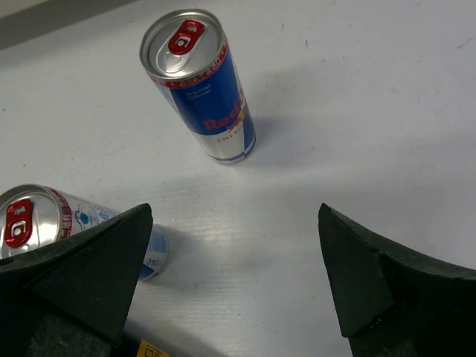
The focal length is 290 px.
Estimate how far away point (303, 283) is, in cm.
24.1
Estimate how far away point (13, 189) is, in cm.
15.9
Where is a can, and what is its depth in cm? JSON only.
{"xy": [186, 55], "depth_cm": 16.6}
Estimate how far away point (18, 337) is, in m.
0.067
